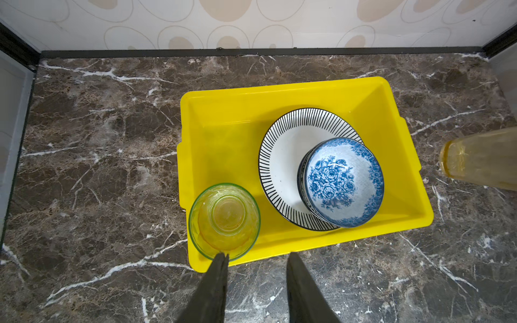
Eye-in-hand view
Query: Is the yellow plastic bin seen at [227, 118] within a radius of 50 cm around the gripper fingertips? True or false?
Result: True.
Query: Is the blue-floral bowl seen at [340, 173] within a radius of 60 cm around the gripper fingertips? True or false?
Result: True.
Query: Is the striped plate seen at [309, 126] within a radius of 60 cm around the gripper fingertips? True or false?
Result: True.
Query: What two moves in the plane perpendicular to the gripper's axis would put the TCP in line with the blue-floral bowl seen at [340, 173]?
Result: Right 14.0 cm; down 6.1 cm.
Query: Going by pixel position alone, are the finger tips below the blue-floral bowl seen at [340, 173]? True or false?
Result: True.
